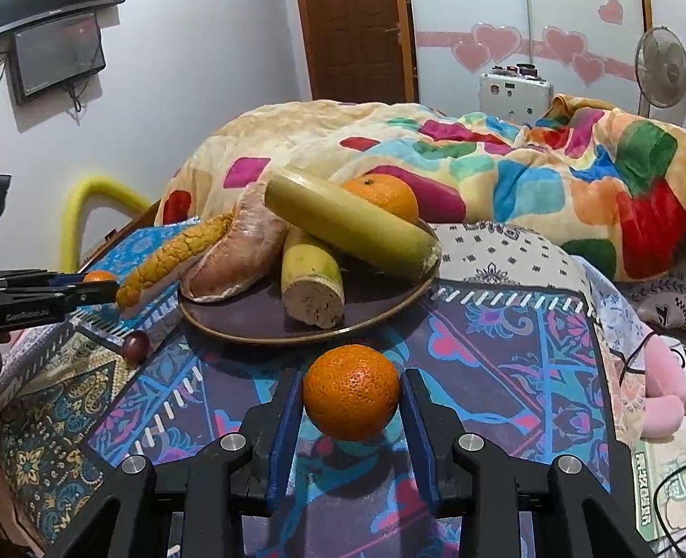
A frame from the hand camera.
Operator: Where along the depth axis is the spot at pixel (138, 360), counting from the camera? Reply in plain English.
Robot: The spot at pixel (138, 360) is at a depth of 194 millimeters.
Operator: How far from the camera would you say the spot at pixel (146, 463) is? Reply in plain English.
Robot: Relative to the camera, the spot at pixel (146, 463) sits at a depth of 62 millimeters.
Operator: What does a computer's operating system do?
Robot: Manages hardware and runs programs
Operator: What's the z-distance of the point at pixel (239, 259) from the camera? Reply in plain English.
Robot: From the viewpoint of this photo, the point at pixel (239, 259) is 225 millimeters away.
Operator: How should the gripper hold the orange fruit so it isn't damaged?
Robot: Gently, around its middle
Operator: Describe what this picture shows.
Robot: A black gripper holds an orange fruit above a patterned cloth, with a plate of assorted food behind it and a bed with a colorful blanket in the background.
